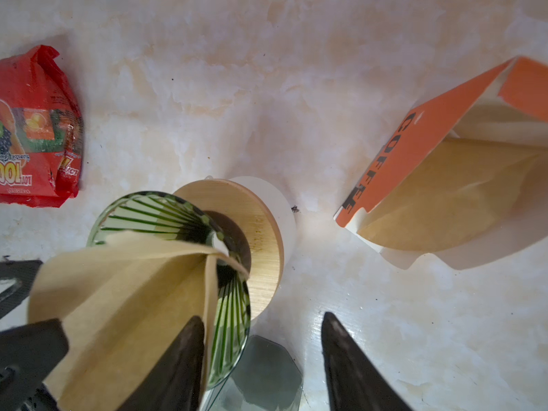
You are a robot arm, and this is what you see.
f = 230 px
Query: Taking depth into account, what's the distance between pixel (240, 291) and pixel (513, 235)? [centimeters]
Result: Just about 13.5cm.
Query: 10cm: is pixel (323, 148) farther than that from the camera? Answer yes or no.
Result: Yes.
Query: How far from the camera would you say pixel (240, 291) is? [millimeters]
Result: I'd estimate 103mm.
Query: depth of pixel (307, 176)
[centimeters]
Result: Somewhere near 23.3cm.
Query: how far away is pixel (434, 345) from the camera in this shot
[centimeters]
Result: It's about 22.7cm away.
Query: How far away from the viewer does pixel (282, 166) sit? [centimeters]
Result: Close to 23.8cm.
